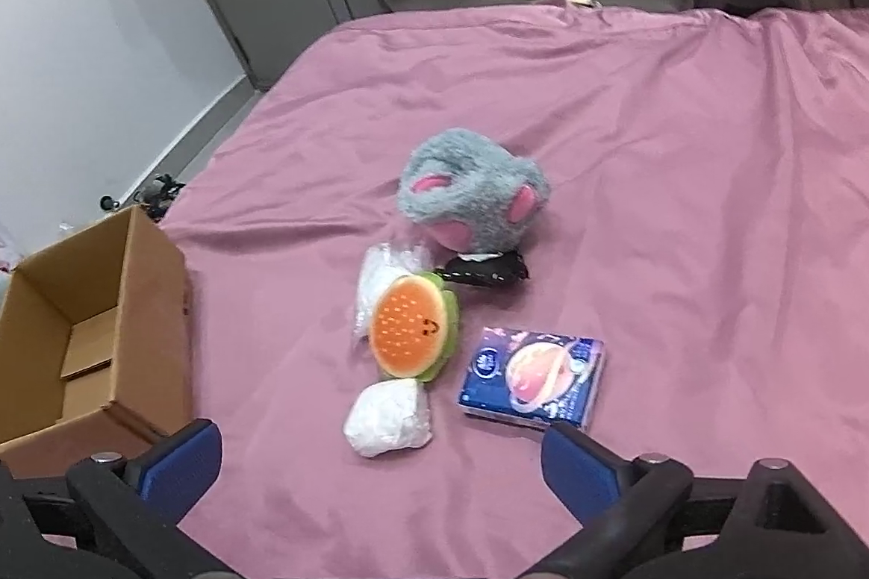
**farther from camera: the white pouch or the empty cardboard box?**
empty cardboard box

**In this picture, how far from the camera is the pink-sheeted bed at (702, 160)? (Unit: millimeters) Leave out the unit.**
363

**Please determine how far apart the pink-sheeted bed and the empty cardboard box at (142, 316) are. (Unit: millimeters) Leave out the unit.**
431

